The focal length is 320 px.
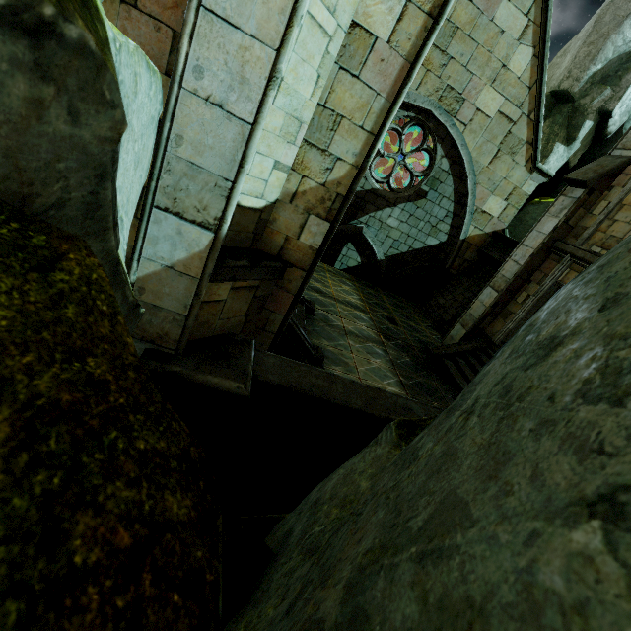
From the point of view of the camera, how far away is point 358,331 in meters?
9.67

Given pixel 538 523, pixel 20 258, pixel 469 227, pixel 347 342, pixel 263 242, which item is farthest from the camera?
pixel 469 227

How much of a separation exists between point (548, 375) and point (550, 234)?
11.2 metres

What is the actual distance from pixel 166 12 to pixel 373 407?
17.4 feet

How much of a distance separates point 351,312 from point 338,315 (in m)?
0.86

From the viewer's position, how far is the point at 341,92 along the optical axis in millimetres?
3824

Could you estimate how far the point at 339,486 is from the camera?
6.70 feet

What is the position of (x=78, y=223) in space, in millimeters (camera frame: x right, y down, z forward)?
(-621, -241, 826)

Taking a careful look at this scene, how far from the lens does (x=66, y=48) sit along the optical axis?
0.56 meters

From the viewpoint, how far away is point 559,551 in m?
0.47

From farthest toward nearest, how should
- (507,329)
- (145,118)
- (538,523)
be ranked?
(507,329), (145,118), (538,523)

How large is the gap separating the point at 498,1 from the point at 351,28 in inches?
427

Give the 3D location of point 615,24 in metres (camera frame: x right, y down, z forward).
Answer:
(13.75, -13.34, 14.45)

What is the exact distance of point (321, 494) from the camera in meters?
2.25

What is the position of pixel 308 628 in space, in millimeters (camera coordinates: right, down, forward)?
(-20, 858, 864)

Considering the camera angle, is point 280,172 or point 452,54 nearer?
point 280,172

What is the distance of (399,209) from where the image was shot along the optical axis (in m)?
13.2

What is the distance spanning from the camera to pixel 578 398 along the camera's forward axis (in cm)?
68

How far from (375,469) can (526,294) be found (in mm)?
10732

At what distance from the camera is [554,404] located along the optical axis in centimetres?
73

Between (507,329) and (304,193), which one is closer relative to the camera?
(304,193)

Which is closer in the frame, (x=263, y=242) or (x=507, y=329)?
(x=263, y=242)

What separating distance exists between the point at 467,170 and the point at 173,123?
12.8 m
